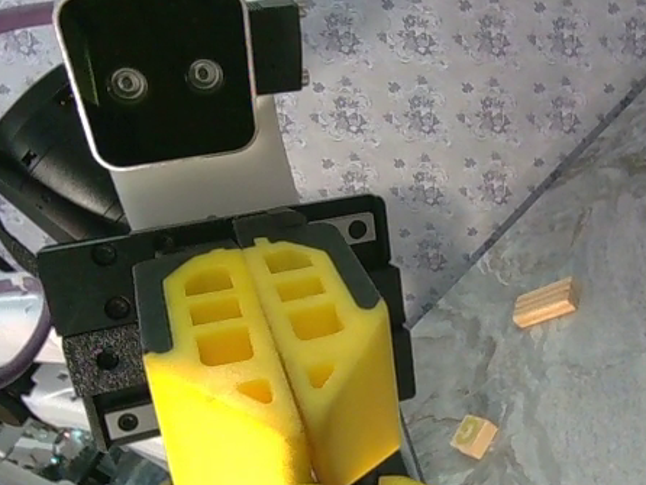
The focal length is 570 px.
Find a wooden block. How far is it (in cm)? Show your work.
Location: (477, 432)
Endpoints: (465, 452), (483, 419)
Apparent span = √((483 − 465)² + (452 − 419)²) = 38 px
Physical span ≈ 3.1 cm
Distance from the camera = focal length × physical span ÷ apparent span = 570 × 3.1 ÷ 38 = 46.5 cm
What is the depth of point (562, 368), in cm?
45.0
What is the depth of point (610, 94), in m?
0.678
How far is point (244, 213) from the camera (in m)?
0.170
